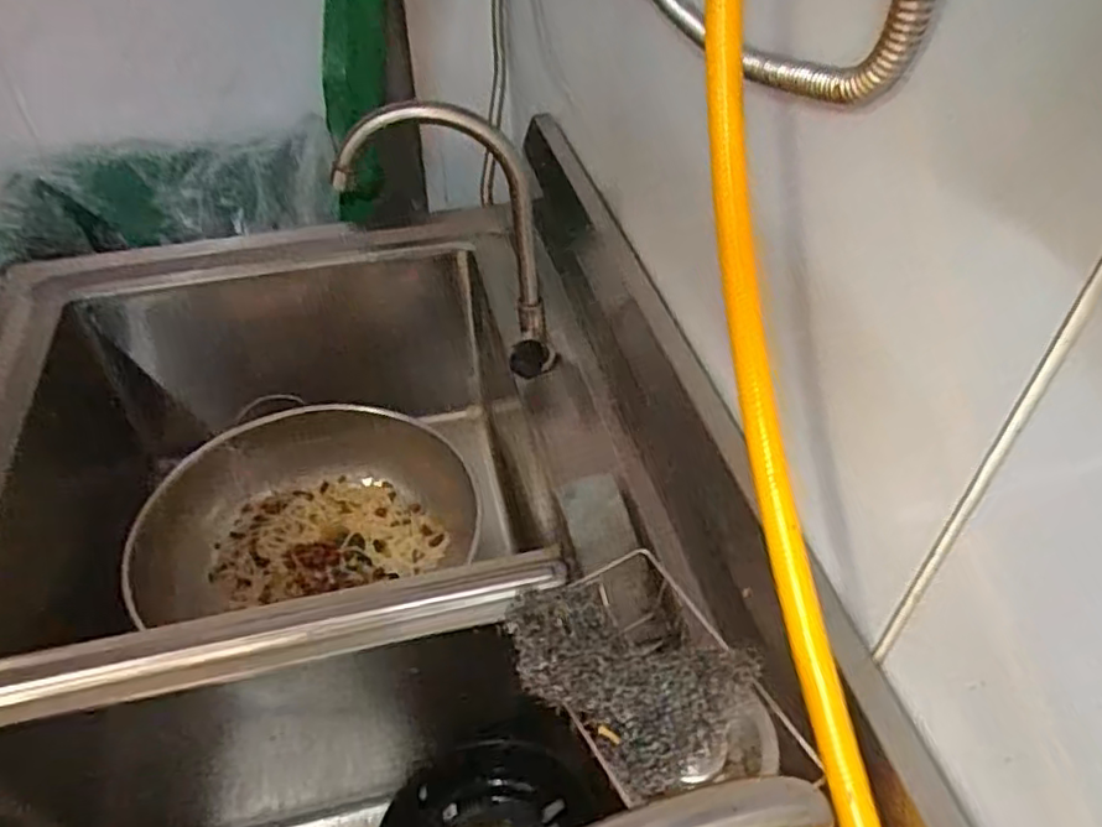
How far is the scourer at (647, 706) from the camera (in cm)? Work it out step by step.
Opposite edges: (502, 620), (730, 734)
Actual span ≈ 13.2 cm
Span in pixels = √((730 − 502)² + (734 − 620)²) = 255 px
Focal length ≈ 780 px
Distance from the camera = focal length × actual span ÷ span in pixels = 780 × 13.2 ÷ 255 = 40.4 cm
